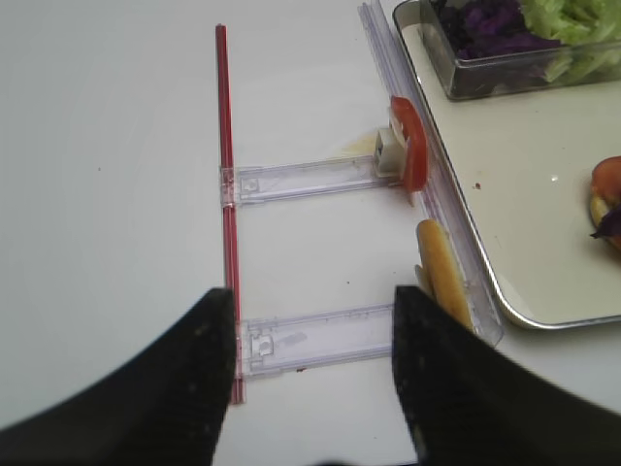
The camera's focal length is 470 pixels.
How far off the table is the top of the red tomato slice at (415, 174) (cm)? 5.9 centimeters
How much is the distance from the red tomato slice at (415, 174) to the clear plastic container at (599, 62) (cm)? 23.5 centimeters
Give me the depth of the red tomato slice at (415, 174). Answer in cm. 36.5 centimeters
